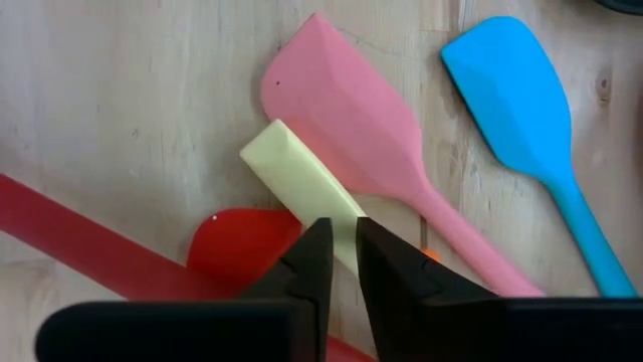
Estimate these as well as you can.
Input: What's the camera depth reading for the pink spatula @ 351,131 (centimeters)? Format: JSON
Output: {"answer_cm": 11.1}
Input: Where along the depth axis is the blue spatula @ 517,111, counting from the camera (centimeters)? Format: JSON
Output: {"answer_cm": 12.3}
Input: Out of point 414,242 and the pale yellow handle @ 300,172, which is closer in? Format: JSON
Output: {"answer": "pale yellow handle @ 300,172"}
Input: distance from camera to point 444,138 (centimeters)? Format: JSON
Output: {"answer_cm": 12.5}
